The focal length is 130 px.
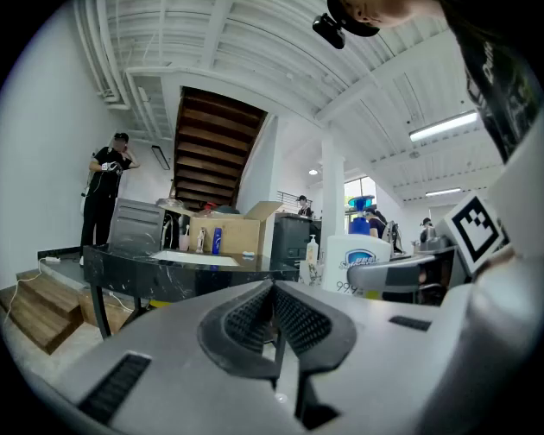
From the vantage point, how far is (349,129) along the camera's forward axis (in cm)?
190.2

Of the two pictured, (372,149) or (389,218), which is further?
(389,218)

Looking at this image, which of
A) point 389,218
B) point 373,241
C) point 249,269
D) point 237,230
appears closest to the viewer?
point 373,241

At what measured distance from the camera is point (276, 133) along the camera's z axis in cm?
156.0

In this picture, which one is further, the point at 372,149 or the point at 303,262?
the point at 372,149

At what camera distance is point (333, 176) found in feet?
5.615

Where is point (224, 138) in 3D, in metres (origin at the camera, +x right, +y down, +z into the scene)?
(-0.803, -1.324, 1.915)

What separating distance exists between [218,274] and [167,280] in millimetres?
201

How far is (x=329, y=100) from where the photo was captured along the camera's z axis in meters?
1.452

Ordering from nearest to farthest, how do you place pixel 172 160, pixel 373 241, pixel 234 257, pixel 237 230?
pixel 373 241 → pixel 234 257 → pixel 237 230 → pixel 172 160

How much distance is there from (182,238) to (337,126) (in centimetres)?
274.0

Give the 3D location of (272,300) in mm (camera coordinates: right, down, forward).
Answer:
(0, 71, 101)

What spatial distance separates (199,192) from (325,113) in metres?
2.859

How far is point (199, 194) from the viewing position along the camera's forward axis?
2748mm

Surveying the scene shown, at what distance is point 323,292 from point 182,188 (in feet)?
10.278

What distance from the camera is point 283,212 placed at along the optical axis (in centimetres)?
166.4

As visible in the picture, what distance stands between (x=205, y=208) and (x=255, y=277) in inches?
39.72

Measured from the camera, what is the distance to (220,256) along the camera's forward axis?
0.788m

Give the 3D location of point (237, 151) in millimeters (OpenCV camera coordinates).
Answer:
(-636, -1201, 2175)

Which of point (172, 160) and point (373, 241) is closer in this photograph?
point (373, 241)

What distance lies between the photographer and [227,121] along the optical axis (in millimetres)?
1716

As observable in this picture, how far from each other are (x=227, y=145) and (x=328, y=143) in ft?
5.471

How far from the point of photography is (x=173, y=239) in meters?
1.109
